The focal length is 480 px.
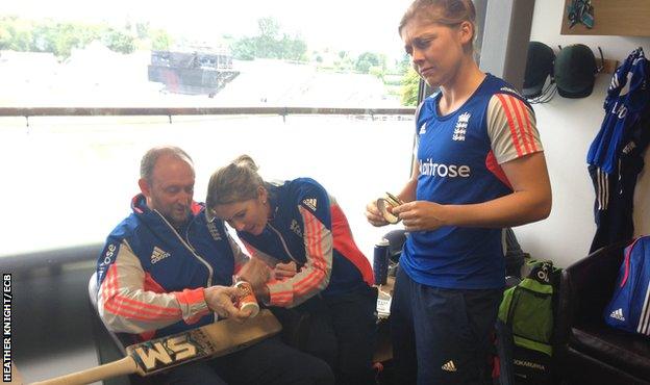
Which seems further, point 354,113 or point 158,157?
point 354,113

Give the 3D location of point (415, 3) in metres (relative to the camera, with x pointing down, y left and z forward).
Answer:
(-0.46, -0.22, 1.16)

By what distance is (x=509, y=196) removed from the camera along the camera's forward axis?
106cm

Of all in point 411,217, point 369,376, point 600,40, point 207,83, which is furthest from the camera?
point 600,40

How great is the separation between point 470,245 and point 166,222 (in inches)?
37.1

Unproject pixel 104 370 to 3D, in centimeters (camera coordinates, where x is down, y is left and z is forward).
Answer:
(45, 56, 121)

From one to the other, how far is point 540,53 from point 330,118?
121 centimetres

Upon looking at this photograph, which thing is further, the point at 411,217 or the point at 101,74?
the point at 101,74

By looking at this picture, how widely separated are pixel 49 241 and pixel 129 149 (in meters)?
0.48

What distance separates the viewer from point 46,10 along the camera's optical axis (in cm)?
172

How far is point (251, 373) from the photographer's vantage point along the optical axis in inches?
59.5

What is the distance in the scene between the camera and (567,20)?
7.83ft

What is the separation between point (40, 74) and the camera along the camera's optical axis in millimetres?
1760

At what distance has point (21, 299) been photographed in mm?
1641

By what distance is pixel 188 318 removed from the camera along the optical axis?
1.42m

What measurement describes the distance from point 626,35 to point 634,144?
1.71 ft

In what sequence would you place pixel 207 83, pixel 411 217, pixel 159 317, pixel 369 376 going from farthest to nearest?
1. pixel 207 83
2. pixel 369 376
3. pixel 159 317
4. pixel 411 217

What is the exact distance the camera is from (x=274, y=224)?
5.33 feet

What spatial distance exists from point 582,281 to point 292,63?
1652 mm

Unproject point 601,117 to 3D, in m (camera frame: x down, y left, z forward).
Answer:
(-0.41, -1.50, 2.58)

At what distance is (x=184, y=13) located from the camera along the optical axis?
1.96 metres

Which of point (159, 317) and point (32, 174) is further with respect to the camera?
point (32, 174)

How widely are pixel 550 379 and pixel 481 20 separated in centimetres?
183
